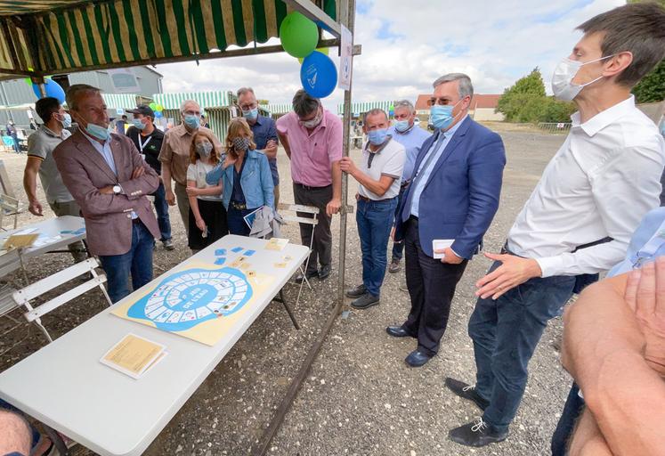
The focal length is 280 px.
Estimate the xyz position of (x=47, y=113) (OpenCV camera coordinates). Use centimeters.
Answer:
(-319, -128, 312)

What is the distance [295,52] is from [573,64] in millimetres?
2010

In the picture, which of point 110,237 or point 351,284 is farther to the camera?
point 351,284

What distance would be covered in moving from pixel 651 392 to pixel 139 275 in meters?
3.21

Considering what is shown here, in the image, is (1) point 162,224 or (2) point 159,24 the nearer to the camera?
(2) point 159,24

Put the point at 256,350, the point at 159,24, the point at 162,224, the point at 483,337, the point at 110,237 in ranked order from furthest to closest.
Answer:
the point at 162,224 > the point at 159,24 > the point at 256,350 > the point at 110,237 > the point at 483,337

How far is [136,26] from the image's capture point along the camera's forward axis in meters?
3.23

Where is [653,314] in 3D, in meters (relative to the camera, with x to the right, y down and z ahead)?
(0.69, 0.19, 0.60)

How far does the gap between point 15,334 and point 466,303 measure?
475 cm

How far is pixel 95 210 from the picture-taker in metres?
2.09

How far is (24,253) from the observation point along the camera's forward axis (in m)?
2.50

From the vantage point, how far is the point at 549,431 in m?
1.92

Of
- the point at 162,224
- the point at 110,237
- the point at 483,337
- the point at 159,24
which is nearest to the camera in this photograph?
the point at 483,337

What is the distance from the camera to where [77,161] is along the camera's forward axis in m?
2.05

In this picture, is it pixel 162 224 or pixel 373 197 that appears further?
pixel 162 224

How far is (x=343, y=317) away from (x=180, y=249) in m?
3.05

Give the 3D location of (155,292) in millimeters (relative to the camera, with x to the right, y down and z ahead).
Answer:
(-1158, 422, 1820)

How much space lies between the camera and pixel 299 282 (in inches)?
143

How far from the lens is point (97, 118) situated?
2.13 m

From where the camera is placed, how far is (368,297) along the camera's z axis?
3.20 meters

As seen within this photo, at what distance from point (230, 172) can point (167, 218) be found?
221 cm

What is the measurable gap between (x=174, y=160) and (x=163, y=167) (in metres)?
0.19

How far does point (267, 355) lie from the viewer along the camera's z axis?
2551mm
